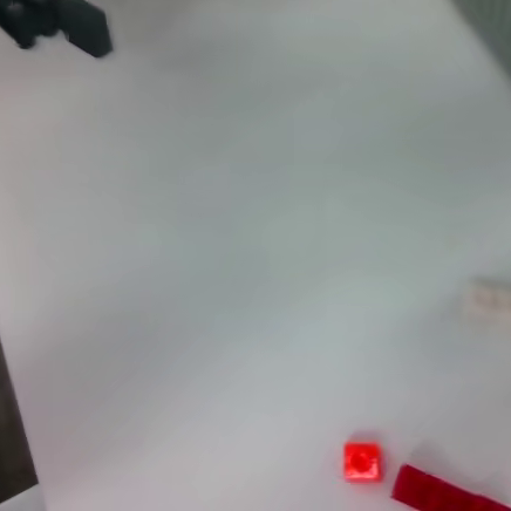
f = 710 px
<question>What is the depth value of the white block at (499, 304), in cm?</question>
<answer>34.8cm</answer>
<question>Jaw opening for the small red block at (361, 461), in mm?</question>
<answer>18mm</answer>
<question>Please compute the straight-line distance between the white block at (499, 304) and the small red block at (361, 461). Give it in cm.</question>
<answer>10.1cm</answer>
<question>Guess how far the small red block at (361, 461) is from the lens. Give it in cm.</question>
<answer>32.8cm</answer>
